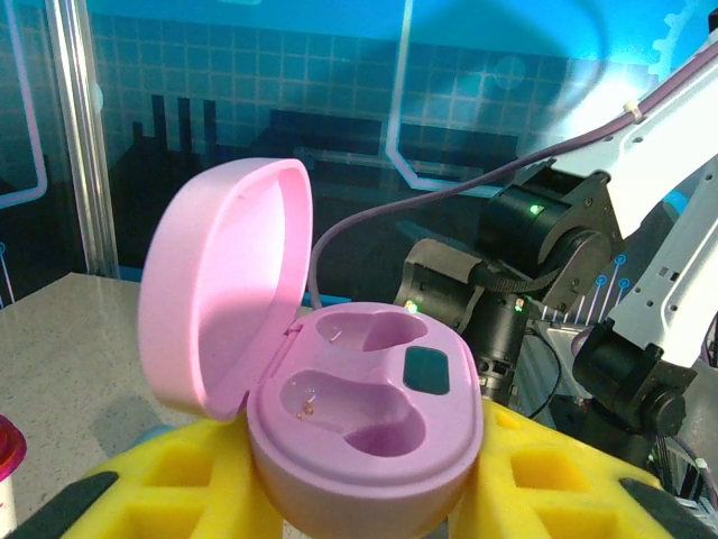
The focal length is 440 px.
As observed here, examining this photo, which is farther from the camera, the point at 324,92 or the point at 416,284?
the point at 324,92

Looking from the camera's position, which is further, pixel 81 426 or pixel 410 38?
pixel 410 38

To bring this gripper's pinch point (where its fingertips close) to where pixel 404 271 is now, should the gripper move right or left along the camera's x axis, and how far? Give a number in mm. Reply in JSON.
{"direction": "right", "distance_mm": 25}

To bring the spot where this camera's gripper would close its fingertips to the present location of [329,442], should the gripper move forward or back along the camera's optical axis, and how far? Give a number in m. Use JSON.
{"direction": "back", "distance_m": 0.028}

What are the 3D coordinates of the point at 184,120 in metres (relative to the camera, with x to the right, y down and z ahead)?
(-0.279, -0.237, 0.694)

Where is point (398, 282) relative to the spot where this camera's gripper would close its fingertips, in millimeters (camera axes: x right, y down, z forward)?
(22, -26, 163)

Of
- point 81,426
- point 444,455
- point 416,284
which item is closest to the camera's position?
point 444,455

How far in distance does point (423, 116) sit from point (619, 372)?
1.429ft

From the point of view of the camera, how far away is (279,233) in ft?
0.326

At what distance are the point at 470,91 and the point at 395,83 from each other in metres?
0.109

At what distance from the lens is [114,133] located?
0.715m

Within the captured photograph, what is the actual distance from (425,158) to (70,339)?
0.557 metres

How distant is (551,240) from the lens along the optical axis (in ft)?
0.872

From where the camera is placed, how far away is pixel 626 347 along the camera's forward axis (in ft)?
1.276

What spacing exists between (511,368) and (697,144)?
193mm

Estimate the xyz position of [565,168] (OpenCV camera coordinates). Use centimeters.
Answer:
(14.0, -6.7, 29.4)

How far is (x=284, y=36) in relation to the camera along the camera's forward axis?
632 mm

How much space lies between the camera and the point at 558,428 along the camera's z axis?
0.488 meters

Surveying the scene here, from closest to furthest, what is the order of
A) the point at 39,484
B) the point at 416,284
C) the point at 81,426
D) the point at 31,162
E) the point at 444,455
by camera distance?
the point at 444,455
the point at 416,284
the point at 39,484
the point at 81,426
the point at 31,162

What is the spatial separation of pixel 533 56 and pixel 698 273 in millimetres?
394

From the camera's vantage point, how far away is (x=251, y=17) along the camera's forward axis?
62.8 centimetres

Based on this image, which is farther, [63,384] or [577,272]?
[63,384]

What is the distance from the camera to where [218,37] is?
643mm

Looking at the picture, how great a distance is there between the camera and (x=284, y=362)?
7.9cm

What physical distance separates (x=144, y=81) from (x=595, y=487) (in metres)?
0.790

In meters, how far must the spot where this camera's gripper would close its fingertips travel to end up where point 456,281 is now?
0.188

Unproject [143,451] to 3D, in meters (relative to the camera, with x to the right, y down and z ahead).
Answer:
(-0.034, 0.028, 0.067)
